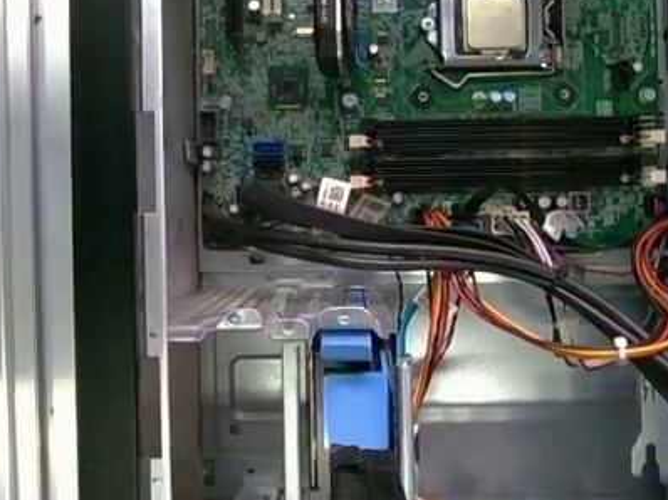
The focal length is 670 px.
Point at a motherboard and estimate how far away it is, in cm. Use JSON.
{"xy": [430, 32], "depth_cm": 34.9}
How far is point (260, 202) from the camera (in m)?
0.29
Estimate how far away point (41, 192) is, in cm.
37.5
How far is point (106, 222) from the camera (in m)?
0.20
